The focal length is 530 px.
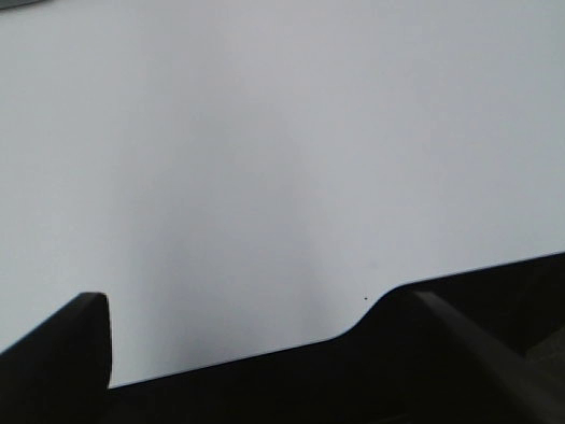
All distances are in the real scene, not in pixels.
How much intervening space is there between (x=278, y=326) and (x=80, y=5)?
0.271m

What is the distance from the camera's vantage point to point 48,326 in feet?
0.319

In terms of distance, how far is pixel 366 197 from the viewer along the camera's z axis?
380 mm

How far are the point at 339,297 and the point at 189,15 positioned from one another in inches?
9.21

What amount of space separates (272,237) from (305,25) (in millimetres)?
170

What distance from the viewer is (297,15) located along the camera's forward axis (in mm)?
408

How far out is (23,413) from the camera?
7.8 centimetres

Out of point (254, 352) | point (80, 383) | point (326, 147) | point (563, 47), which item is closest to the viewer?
point (80, 383)

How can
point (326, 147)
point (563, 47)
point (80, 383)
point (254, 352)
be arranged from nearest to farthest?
point (80, 383), point (254, 352), point (326, 147), point (563, 47)

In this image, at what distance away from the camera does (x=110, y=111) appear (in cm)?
36.5

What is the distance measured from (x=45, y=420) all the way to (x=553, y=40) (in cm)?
46.9

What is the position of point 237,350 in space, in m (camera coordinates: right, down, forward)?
(-0.029, 0.087, 0.337)

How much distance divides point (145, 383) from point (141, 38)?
240mm

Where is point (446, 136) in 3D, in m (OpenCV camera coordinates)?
(0.122, -0.057, 0.402)

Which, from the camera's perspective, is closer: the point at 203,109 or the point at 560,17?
the point at 203,109

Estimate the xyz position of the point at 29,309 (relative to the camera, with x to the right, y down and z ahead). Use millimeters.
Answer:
(-155, 60, 324)

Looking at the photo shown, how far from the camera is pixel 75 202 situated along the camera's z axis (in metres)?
0.345

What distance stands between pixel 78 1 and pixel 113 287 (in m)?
0.213

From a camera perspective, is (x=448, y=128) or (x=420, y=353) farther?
(x=448, y=128)

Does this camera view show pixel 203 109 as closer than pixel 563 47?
Yes

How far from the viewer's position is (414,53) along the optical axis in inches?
16.38

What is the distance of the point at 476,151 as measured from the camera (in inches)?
15.85

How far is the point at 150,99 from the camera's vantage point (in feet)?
1.221
